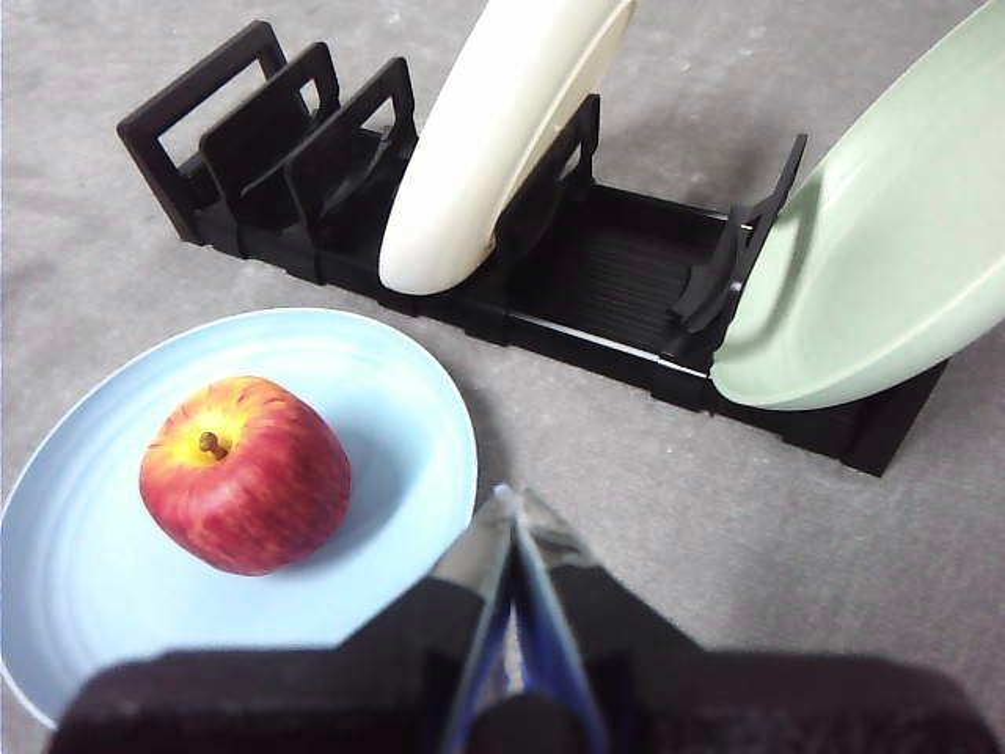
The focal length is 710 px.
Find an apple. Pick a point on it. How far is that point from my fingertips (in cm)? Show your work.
Where the fingertips would meet: pixel (514, 511), depth ~ 13.4 cm
Apple: pixel (245, 472), depth ~ 24.2 cm
Ahead = object depth - fingertip depth = 24.2 - 13.4 = 10.8 cm
Right of the fingertips ~ -9.2 cm
Down from the fingertips ~ 0.7 cm
Straight-line distance = sqrt(ahead**2 + right**2 + down**2) = sqrt(10.8**2 + (-9.2)**2 + 0.7**2) = 14.2 cm
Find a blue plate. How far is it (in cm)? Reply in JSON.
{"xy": [102, 592], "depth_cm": 28.9}
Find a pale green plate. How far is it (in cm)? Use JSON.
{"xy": [877, 278], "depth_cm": 27.5}
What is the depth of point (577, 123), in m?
0.340
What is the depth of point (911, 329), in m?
0.190
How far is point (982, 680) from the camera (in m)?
0.243
